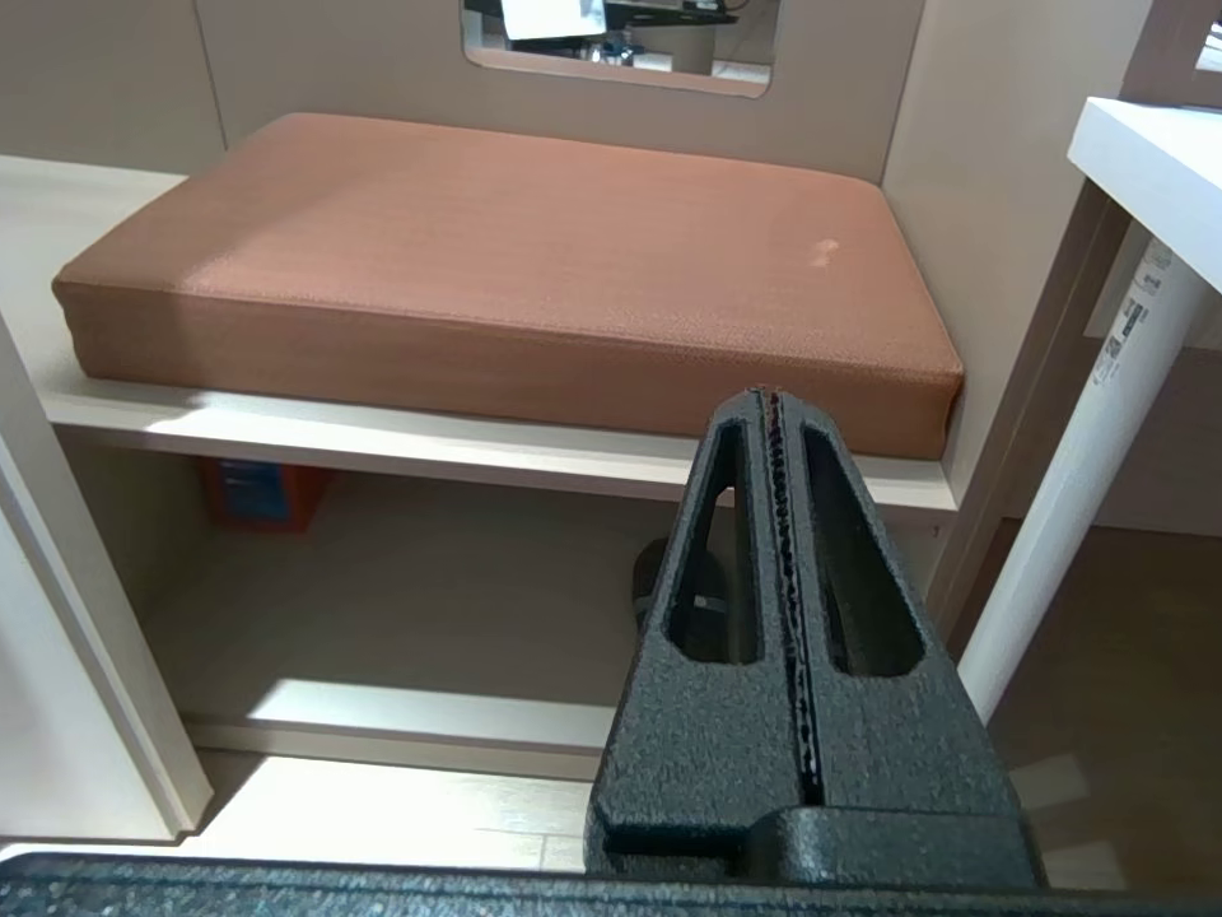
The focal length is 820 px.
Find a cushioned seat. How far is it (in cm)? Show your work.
Position in the image: (505, 254)
Opposite edges: (106, 235), (939, 320)
Apparent span = sqrt((939 - 106)**2 + (320 - 235)**2) = 837 px
Real span ~ 64.7 cm
Depth = focal length * real span / apparent span = 820 * 64.7 / 837 = 63.4 cm
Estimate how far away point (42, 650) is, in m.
0.578
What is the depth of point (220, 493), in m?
0.940
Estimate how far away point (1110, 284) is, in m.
0.494
